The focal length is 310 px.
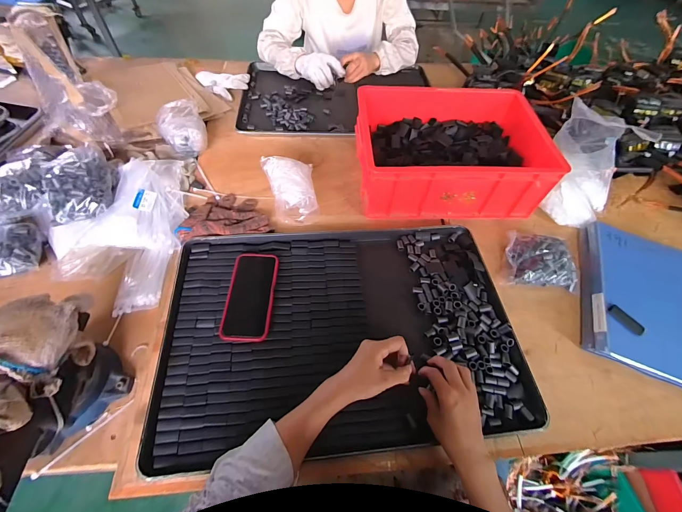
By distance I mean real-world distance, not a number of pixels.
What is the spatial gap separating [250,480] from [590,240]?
2.533 ft

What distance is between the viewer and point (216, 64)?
3.525ft

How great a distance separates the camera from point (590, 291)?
23.63 inches

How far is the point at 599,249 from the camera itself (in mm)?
640

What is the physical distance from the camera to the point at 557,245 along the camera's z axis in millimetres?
621

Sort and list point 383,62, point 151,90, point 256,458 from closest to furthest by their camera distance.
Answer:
1. point 256,458
2. point 151,90
3. point 383,62

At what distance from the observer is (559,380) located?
0.523 meters

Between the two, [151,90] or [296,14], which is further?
[296,14]

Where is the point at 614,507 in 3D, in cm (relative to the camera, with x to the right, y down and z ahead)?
(79.4, 72.9, 89.7)

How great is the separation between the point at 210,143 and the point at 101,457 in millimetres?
686

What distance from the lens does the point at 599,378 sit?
533 mm

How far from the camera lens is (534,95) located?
3.038ft

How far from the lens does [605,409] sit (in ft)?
1.670

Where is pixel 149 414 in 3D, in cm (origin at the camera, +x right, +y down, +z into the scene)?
(-27.9, 23.1, 45.0)

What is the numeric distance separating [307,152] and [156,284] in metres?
0.482

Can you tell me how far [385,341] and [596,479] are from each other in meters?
1.011

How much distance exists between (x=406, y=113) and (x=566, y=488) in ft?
3.829

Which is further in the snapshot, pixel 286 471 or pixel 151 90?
pixel 151 90

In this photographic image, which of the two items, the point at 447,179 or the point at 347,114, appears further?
the point at 347,114

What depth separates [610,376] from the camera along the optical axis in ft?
1.756

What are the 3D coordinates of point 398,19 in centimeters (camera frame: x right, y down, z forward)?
(19.4, -79.2, 103.8)

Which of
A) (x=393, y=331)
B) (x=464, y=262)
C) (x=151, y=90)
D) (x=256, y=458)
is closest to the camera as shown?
(x=256, y=458)

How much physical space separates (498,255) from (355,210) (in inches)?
12.82
